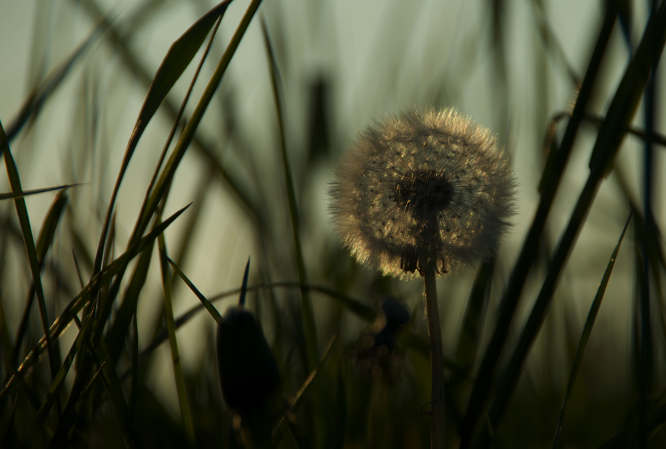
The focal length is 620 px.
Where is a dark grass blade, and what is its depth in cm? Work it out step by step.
Pixel: (533, 239)
Edge pixels: (460, 446), (610, 3)
Apparent size = √((610 − 460)² + (446 − 3)²) = 468 px
Actual size ≈ 9.9 cm
Distance from the camera = focal length × actual size ÷ apparent size = 620 × 9.9 ÷ 468 = 13.1 cm
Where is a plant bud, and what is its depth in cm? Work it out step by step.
Pixel: (245, 362)
Edge pixels: (236, 307), (252, 410)
Apparent size = √((252 − 236)² + (410 − 307)²) = 104 px
Actual size ≈ 2.2 cm
Distance from the camera = focal length × actual size ÷ apparent size = 620 × 2.2 ÷ 104 = 13.1 cm
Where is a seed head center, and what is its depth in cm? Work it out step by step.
Pixel: (423, 193)
Edge pixels: (395, 193), (452, 194)
Apparent size = √((452 − 395)² + (194 − 193)²) = 57 px
Actual size ≈ 1.5 cm
Distance from the camera = focal length × actual size ÷ apparent size = 620 × 1.5 ÷ 57 = 16.3 cm
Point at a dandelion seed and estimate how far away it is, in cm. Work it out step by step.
Pixel: (423, 194)
Edge pixels: (334, 217), (510, 171)
Apparent size = √((510 − 334)² + (217 − 171)²) = 182 px
Actual size ≈ 5.0 cm
Distance from the camera = focal length × actual size ÷ apparent size = 620 × 5.0 ÷ 182 = 17.0 cm
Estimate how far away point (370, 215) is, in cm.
17.0
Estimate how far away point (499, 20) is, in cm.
23.2
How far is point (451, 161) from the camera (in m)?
0.170
